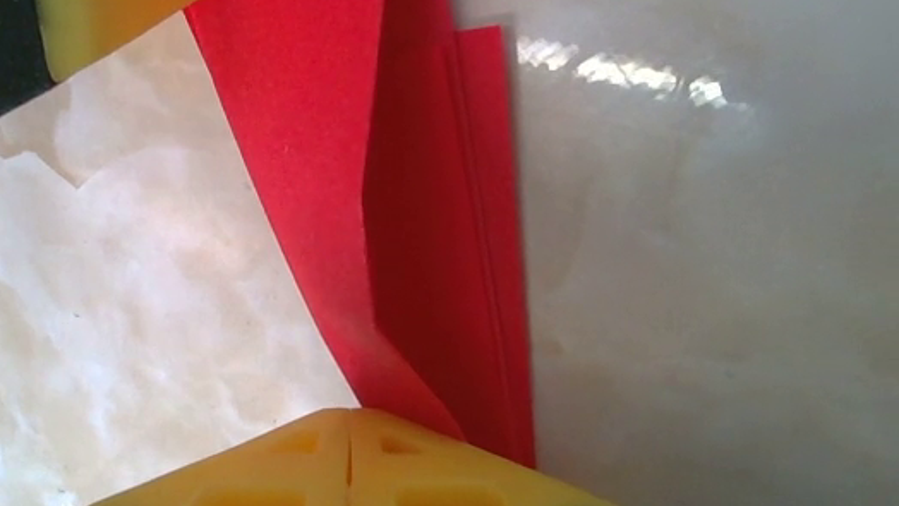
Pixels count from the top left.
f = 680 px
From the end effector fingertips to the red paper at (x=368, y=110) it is 46 millimetres.
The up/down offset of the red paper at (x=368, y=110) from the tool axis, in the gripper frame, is 44 millimetres up.
